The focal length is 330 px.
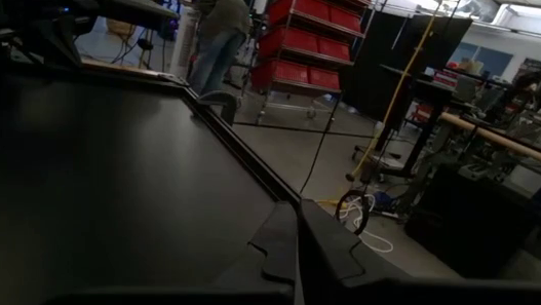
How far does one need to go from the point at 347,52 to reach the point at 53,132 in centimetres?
407.2

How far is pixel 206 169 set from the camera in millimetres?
481

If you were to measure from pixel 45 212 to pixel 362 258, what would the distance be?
12.81 inches

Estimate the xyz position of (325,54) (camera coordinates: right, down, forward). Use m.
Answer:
(0.643, -1.141, 3.959)

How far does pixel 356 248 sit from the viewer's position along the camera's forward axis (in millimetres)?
72

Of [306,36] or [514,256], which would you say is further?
[306,36]

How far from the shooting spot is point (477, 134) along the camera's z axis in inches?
91.44

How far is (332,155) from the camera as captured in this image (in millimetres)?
3616

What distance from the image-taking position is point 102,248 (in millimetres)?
284

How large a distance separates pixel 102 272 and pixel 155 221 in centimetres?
8.6

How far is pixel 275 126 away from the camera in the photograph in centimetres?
392.6

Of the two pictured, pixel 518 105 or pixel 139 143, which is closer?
pixel 139 143

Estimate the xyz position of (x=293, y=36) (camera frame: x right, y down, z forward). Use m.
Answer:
(0.241, -1.265, 3.677)

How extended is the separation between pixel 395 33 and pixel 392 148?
1338 millimetres

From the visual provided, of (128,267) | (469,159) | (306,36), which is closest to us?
(128,267)

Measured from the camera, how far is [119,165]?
1.357 ft

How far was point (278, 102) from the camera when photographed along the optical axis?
4186mm

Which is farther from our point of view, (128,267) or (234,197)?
(234,197)

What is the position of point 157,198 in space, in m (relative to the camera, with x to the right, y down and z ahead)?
(-0.130, 0.053, 0.378)

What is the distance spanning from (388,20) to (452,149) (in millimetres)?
2026

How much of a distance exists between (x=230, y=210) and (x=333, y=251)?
1.135 feet

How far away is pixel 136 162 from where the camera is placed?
0.432 metres

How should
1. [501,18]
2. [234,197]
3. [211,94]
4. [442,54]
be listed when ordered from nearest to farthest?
[234,197], [211,94], [442,54], [501,18]
